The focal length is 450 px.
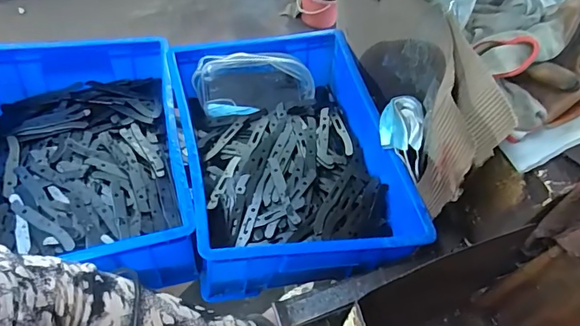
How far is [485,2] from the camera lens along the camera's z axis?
57.8 centimetres

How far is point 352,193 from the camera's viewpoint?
67.8 cm

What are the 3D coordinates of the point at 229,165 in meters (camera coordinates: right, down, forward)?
(-0.096, 0.005, 0.704)

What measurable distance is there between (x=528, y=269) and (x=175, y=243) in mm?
404

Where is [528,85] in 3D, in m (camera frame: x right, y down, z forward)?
(0.276, -0.090, 0.516)

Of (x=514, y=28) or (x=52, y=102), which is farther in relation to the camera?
(x=52, y=102)

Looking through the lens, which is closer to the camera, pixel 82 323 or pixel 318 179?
pixel 82 323

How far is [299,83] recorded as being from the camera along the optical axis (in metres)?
0.810

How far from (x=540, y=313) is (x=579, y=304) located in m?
0.074

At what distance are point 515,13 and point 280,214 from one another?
0.398 metres

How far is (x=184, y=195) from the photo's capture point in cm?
58.4

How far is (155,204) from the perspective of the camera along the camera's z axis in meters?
0.654

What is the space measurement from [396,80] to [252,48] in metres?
0.256

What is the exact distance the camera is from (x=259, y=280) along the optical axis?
0.603 metres

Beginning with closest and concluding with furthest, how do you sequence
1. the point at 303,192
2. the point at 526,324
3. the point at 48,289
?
1. the point at 48,289
2. the point at 526,324
3. the point at 303,192

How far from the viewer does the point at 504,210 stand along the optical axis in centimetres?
55.7

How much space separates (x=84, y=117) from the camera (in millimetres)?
743

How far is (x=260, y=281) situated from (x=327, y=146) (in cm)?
24.8

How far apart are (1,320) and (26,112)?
61.6cm

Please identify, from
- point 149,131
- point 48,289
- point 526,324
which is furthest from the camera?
point 149,131

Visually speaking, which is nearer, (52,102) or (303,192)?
(303,192)

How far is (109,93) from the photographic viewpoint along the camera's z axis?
0.789 metres

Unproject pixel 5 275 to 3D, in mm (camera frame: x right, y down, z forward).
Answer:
(-151, 60, 237)
